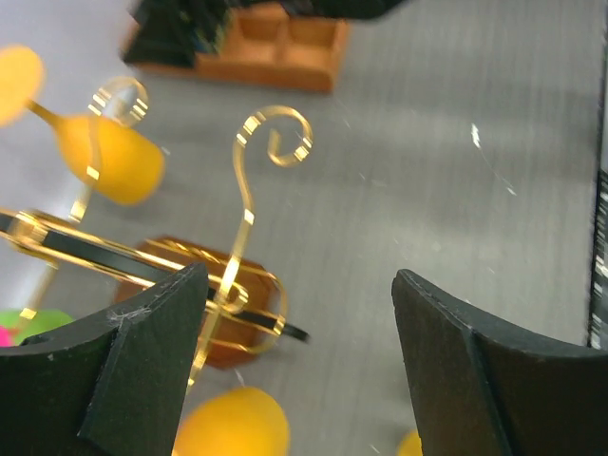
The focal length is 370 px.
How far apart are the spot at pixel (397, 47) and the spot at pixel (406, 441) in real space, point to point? 21.5 in.
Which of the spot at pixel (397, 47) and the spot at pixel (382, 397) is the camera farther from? The spot at pixel (397, 47).
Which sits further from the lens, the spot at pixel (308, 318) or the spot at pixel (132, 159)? The spot at pixel (308, 318).
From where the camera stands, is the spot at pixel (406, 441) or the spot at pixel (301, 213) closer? The spot at pixel (406, 441).
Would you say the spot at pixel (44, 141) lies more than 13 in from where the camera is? Yes.
